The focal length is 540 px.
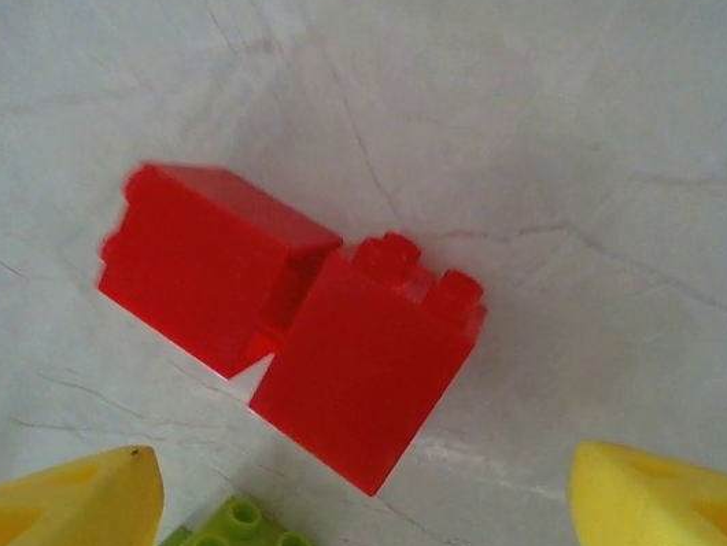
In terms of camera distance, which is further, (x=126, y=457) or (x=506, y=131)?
(x=506, y=131)

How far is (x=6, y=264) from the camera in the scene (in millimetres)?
167

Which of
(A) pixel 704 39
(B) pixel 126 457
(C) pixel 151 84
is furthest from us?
(C) pixel 151 84

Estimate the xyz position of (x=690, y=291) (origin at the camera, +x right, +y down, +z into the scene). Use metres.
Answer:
(0.068, 0.004, 0.112)

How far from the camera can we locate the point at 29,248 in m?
0.163

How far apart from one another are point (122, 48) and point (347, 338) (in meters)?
0.105

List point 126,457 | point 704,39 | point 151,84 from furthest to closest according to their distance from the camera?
point 151,84 → point 704,39 → point 126,457

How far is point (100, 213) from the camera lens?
0.503 ft

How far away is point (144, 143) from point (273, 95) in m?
0.041

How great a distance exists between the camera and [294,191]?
0.135 m

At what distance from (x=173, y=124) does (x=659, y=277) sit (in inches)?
4.85

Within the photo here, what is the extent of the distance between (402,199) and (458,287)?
0.028m

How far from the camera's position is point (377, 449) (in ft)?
0.342

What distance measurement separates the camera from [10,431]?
0.177 meters

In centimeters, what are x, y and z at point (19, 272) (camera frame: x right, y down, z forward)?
(-10.8, 0.0, 16.6)

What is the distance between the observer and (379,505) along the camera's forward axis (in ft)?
0.460

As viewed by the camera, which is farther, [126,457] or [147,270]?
[147,270]

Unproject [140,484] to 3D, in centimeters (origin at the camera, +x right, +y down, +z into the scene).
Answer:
(-3.6, 3.4, 8.5)

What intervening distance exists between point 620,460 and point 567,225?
0.174 ft

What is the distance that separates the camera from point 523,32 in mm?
114

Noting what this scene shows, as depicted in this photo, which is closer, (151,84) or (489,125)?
(489,125)

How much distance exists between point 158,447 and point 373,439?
0.282 ft

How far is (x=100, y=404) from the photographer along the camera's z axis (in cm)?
16.3
